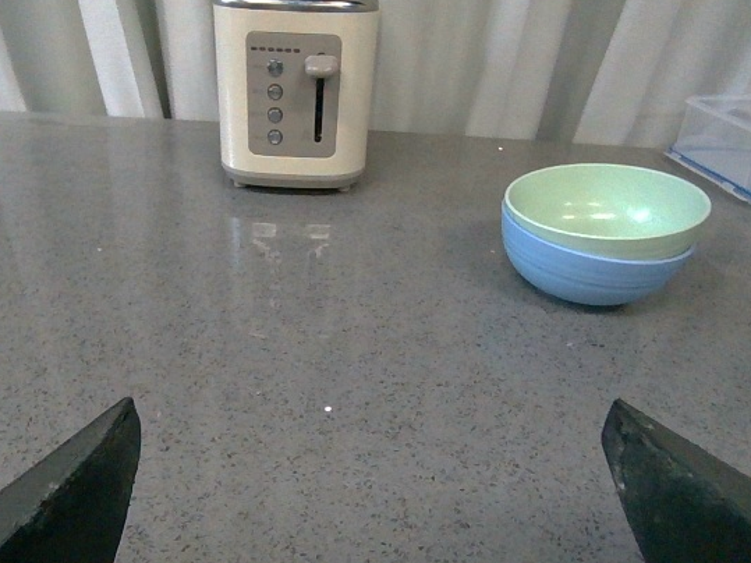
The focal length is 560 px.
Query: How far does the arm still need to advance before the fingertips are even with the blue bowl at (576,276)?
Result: About 257 millimeters
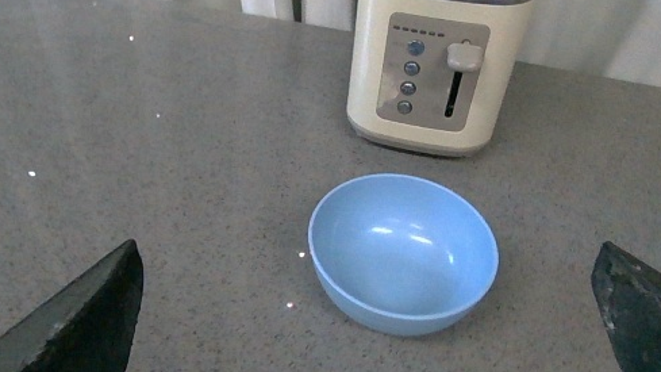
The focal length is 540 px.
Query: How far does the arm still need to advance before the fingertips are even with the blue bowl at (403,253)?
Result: About 255 millimeters
